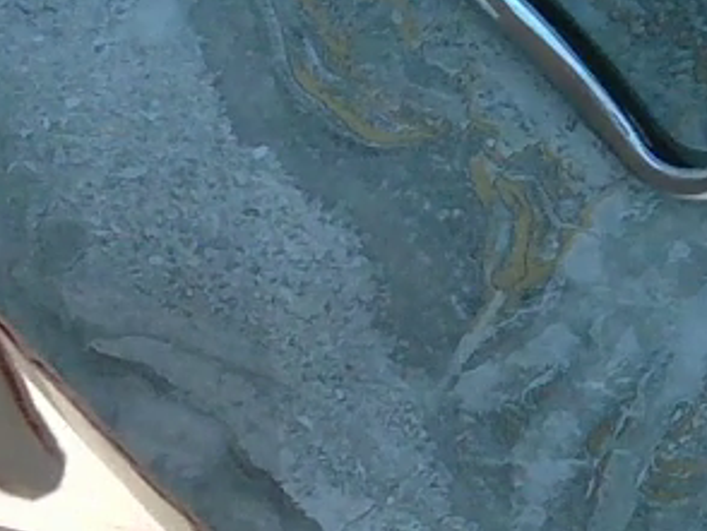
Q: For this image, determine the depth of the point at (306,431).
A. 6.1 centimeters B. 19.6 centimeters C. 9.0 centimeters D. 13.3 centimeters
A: B
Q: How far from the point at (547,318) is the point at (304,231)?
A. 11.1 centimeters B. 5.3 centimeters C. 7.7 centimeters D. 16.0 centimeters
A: B
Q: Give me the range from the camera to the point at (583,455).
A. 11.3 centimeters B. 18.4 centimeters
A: B
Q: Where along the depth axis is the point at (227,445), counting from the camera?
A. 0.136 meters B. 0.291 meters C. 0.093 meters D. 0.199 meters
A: D
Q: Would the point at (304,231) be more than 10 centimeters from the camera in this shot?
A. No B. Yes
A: B
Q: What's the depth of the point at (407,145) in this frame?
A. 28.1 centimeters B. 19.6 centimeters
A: B
